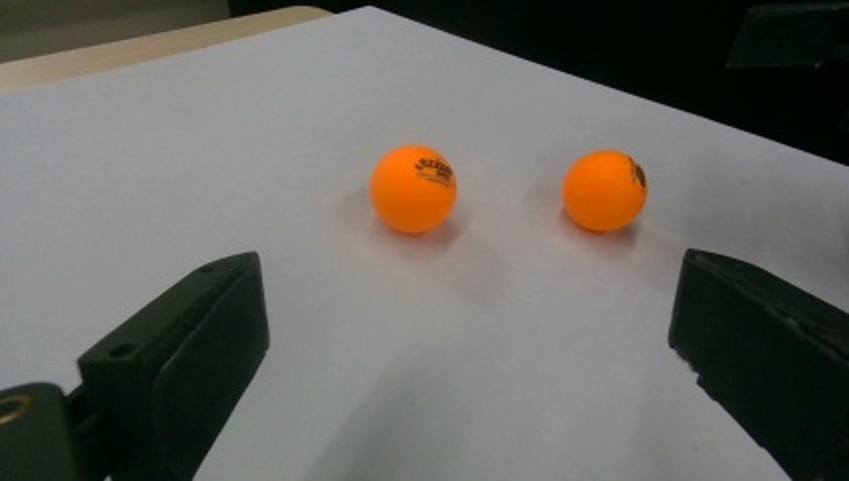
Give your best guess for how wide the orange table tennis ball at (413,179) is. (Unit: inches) It's about 1.4 inches across.
